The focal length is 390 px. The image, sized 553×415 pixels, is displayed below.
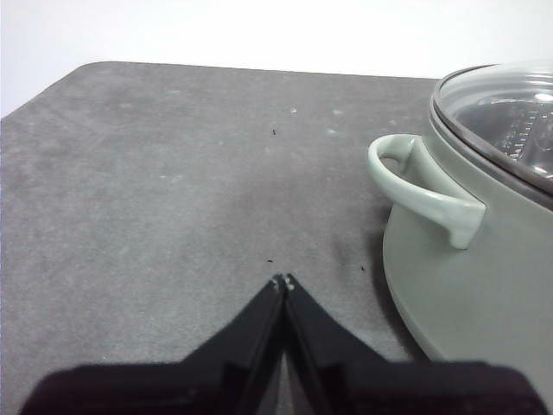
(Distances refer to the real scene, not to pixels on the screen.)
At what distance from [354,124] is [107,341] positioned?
1.357 ft

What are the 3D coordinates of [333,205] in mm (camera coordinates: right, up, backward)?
(49, 3, -376)

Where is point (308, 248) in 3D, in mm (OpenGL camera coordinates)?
(21, -33, -323)

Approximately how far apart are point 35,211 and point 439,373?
373 millimetres

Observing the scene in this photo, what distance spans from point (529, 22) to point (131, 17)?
0.706 metres

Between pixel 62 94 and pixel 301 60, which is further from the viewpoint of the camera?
pixel 301 60

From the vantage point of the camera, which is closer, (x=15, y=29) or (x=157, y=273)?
(x=157, y=273)

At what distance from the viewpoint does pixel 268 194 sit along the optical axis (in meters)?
0.386

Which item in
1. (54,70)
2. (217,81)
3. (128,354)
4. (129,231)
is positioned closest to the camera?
(128,354)

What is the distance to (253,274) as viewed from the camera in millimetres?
295

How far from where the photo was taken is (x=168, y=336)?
248mm

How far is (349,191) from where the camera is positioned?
0.399 meters

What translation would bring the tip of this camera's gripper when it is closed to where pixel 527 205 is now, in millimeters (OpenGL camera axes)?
(95, 28, -21)

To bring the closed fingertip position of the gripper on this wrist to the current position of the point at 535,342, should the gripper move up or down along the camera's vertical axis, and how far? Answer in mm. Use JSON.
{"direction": "down", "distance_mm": 27}

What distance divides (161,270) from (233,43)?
0.540 meters

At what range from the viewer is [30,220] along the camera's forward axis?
332mm

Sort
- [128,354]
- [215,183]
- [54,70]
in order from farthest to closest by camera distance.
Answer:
[54,70] → [215,183] → [128,354]

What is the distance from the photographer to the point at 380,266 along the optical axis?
1.016 feet

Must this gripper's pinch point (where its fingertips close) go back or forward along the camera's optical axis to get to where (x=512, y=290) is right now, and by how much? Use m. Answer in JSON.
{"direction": "forward", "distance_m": 0.031}

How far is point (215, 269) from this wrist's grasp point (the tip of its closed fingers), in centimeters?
17.3

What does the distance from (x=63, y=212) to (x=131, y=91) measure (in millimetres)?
316

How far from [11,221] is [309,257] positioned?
25.0 cm

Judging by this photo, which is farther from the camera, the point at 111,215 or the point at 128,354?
the point at 111,215

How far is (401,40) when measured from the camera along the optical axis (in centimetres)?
72.1

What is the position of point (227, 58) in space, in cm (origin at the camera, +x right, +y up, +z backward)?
(-10.2, 27.5, -72.3)

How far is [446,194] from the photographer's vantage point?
18.3cm

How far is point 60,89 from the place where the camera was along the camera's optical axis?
1.941ft
